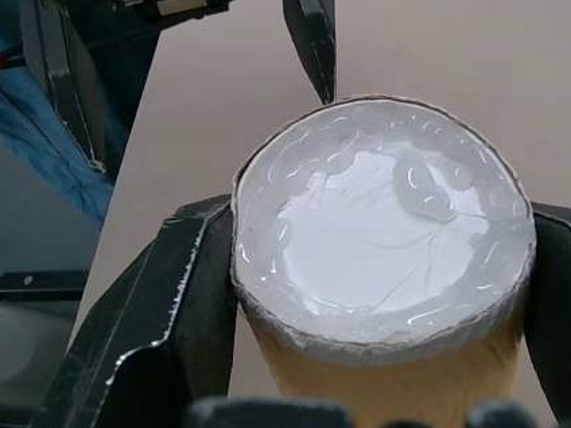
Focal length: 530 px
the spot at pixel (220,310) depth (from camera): 8.5 cm
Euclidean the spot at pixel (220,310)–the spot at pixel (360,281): 2.2 cm
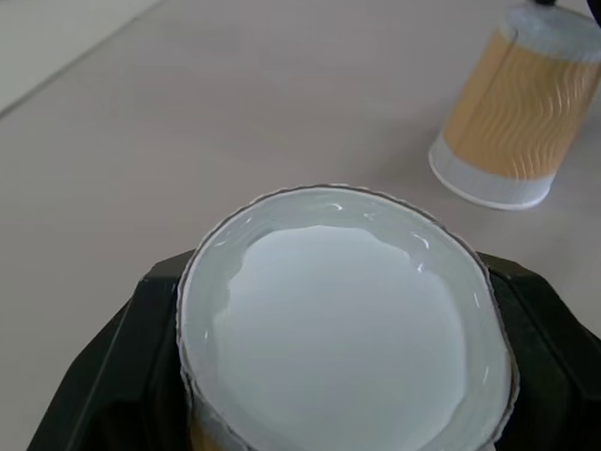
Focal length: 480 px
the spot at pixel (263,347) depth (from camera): 6.7 cm
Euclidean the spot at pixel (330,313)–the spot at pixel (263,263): 1.3 cm
